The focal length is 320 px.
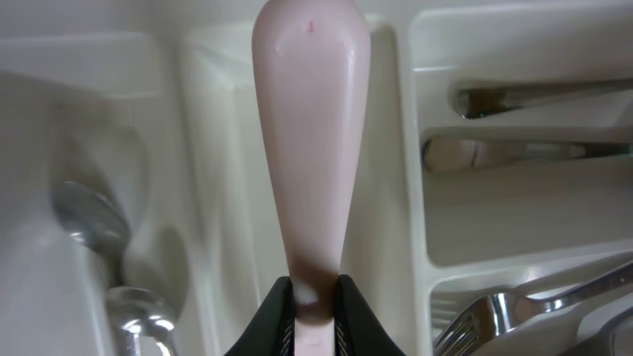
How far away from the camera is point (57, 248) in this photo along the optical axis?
149 millimetres

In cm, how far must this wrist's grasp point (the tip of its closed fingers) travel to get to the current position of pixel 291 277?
1.2

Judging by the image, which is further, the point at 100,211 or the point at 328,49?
the point at 100,211

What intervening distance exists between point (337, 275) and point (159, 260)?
110 millimetres

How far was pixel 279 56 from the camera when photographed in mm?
62

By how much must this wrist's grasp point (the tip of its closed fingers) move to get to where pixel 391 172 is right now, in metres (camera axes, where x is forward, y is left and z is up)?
(0.031, -0.030, 0.036)

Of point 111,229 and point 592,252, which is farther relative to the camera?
point 592,252

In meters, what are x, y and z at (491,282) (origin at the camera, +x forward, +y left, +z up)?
(0.177, -0.097, -0.058)

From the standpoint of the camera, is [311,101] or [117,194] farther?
[117,194]

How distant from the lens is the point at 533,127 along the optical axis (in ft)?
0.559

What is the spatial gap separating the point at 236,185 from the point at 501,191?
0.454 ft

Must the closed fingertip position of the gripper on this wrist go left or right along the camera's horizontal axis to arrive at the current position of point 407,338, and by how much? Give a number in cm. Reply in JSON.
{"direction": "right", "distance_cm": 3.8}

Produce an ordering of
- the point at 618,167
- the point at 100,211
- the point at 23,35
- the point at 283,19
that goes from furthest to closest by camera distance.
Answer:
the point at 618,167 > the point at 100,211 > the point at 23,35 > the point at 283,19

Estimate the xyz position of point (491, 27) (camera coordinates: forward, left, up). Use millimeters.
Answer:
(128, -70, 61)

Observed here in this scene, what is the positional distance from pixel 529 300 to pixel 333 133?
6.95 inches

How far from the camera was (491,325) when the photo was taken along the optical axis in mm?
175

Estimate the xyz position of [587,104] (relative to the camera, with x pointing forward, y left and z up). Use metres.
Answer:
(0.172, -0.146, 0.040)

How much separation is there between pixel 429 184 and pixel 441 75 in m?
0.056

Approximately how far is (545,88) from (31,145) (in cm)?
24.8

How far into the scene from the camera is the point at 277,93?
0.065m

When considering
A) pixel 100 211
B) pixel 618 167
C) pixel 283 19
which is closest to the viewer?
pixel 283 19

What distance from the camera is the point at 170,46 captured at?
0.367 ft

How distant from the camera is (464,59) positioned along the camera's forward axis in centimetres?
15.7

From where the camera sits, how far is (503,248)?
0.148 m

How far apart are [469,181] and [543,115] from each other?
0.054m

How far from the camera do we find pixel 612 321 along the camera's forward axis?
0.608 feet

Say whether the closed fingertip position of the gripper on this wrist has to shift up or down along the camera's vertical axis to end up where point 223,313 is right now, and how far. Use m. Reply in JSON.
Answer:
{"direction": "down", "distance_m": 0.036}
